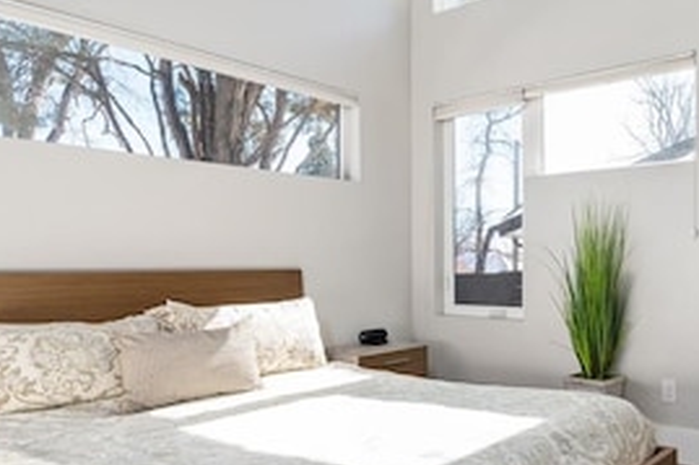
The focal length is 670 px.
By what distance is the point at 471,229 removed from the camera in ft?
14.8

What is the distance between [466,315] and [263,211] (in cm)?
154

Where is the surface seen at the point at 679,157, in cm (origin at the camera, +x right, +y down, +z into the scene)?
(179, -40, 342)

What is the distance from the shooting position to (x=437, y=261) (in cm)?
465

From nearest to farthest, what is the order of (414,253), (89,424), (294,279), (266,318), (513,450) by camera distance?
(513,450) < (89,424) < (266,318) < (294,279) < (414,253)

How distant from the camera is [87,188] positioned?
3273mm

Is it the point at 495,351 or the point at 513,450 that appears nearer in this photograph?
the point at 513,450

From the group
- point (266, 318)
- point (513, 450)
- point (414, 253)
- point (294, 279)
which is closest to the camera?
point (513, 450)

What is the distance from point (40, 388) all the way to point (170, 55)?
1811 millimetres

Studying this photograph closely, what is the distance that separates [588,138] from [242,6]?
213cm

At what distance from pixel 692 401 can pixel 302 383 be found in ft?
6.72

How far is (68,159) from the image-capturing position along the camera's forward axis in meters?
3.22

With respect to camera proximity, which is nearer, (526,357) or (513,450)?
(513,450)

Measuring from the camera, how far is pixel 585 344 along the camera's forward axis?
3508 mm

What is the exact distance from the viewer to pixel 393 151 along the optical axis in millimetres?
4679

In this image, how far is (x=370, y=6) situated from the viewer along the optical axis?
15.0 feet

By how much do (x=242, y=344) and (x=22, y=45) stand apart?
5.43 feet

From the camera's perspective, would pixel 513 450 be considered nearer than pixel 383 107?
Yes

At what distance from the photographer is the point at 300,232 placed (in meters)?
4.12

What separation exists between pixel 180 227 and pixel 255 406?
1357mm

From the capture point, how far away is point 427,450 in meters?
1.84

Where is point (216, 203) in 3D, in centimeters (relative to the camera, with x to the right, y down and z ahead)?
(-69, -15, 374)

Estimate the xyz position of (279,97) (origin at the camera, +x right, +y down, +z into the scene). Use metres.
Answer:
(-0.39, -0.80, 4.12)
